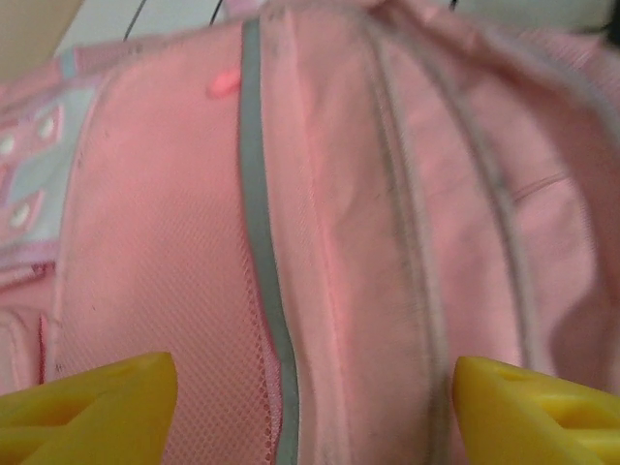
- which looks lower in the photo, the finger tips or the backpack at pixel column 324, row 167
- the finger tips
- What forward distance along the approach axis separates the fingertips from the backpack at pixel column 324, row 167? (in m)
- about 0.063 meters
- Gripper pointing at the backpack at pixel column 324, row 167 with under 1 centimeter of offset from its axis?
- no
